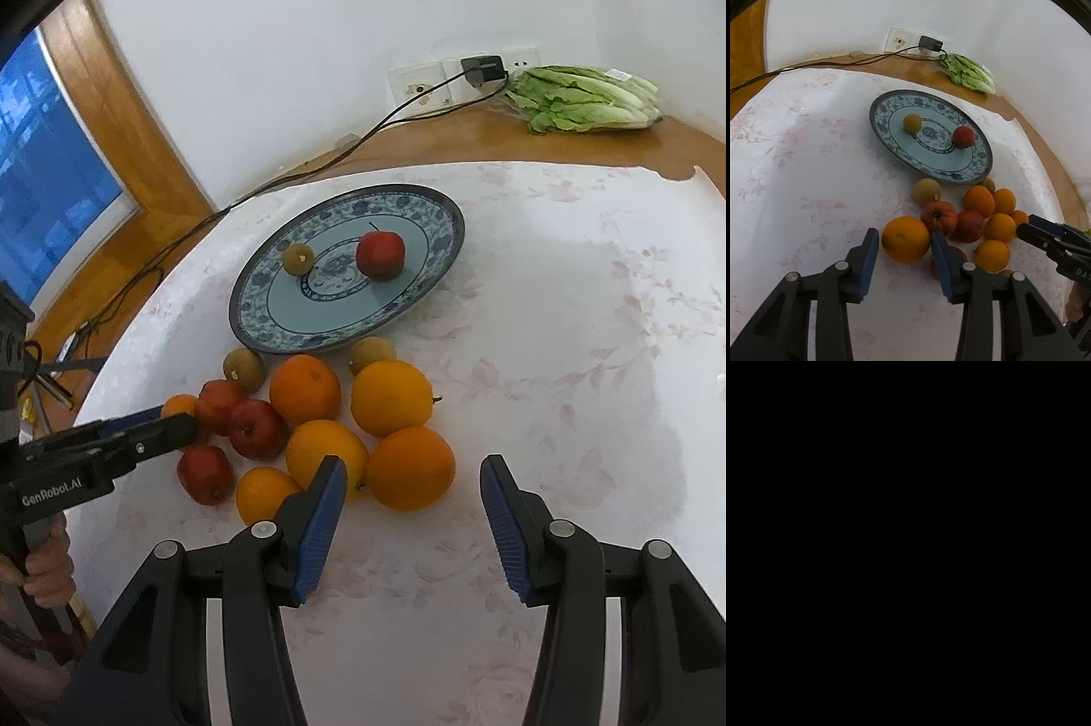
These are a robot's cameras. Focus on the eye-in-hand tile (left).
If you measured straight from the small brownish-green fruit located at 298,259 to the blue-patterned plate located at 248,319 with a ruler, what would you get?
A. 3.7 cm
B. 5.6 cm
B
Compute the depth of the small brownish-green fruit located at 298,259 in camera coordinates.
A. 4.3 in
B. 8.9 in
B
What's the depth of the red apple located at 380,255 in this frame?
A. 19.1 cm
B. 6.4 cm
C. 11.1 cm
A
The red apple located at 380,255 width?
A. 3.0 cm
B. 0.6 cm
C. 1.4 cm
A
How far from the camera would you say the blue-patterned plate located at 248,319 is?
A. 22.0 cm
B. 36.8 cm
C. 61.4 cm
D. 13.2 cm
A
